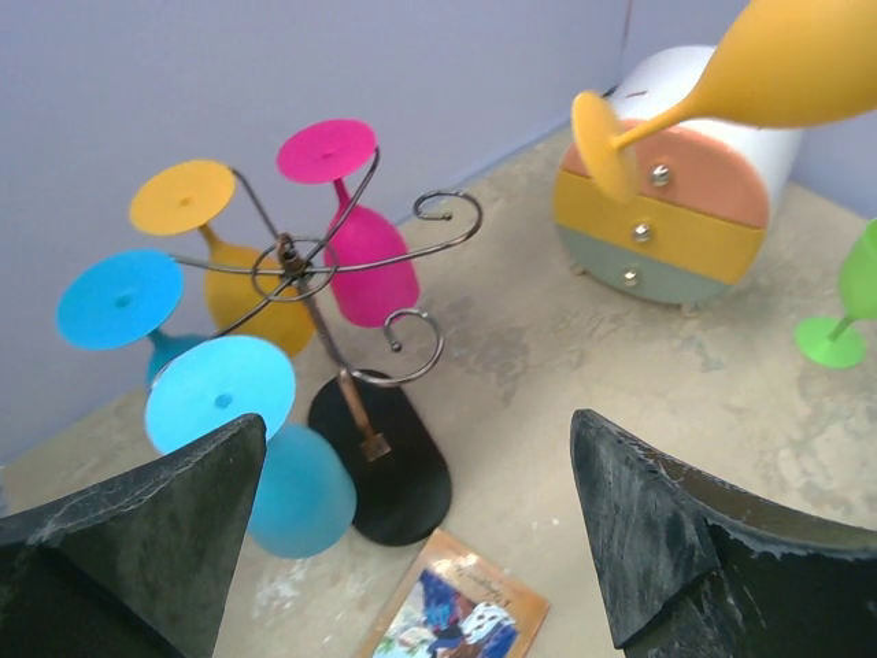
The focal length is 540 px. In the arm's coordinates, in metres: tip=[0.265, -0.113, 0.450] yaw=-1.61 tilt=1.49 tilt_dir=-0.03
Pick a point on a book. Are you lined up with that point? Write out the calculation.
Book: pixel (455, 606)
Spot straight below the gripper: (490, 645)
Offset right in the picture ~ -0.031 m
Offset up in the picture ~ 0.032 m
Picture right, in the arm's axes = (cos(yaw), sin(yaw)) = (cos(-1.61), sin(-1.61)) = (-0.039, -0.999)
Picture up, in the arm's axes = (-sin(yaw), cos(yaw)) = (0.999, -0.039)
Move = offset right * picture right + offset up * picture up = -0.031 * (-0.039, -0.999) + 0.032 * (0.999, -0.039) = (0.033, 0.030) m
New position = tip + move = (0.265, -0.113) + (0.033, 0.030) = (0.298, -0.083) m
Length of the move = sqrt(0.033**2 + 0.030**2) = 0.045 m
Lined up (within 0.02 m)? 0.045 >= 0.02, so no
